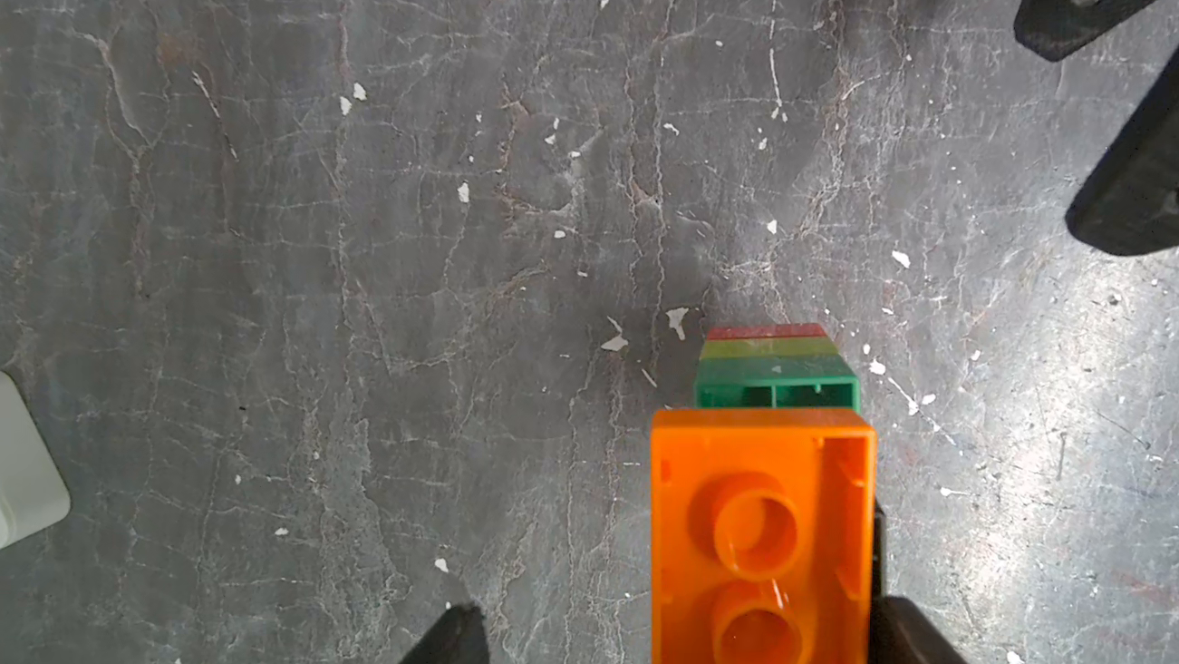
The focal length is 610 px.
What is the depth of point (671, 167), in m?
0.21
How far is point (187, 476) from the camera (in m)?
0.25
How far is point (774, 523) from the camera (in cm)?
8.8
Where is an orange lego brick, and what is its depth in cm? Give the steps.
Location: (765, 480)
Opposite edges: (652, 637), (866, 636)
Size in the image = sqrt((866 - 652)^2 + (637 - 636)^2) = 214 px
Physical size: about 3.1 cm
Depth = focal length * physical size / size in the image = 610 * 3.1 / 214 = 8.8 cm
